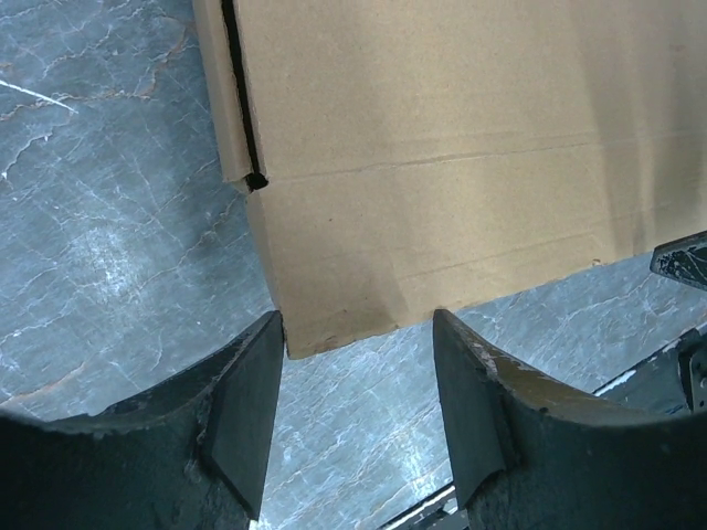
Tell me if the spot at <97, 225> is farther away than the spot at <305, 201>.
Yep

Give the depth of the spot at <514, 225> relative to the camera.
About 18.5 centimeters

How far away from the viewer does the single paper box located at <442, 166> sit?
About 17.0 centimeters

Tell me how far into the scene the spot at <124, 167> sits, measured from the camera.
About 19.3 centimeters

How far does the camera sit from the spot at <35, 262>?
About 18.7 centimeters

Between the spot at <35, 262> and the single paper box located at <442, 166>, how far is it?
About 18.0 centimeters

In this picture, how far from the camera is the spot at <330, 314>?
About 15.3 centimeters

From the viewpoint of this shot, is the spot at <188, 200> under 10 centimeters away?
Nope

